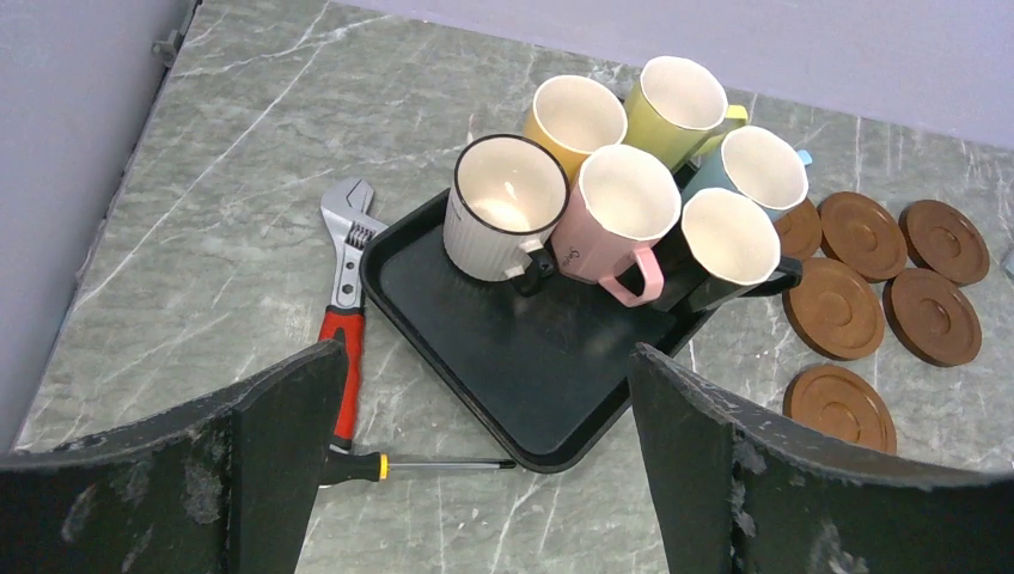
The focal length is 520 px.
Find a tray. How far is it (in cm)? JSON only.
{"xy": [526, 353], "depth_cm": 43.8}
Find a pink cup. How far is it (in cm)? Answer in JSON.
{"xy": [621, 214], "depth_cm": 39.9}
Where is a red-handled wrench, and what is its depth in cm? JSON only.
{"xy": [353, 227], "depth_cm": 43.6}
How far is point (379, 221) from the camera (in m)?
0.458
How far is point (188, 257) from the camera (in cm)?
41.1
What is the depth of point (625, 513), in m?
0.406
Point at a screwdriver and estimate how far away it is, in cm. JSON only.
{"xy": [347, 466], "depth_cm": 35.2}
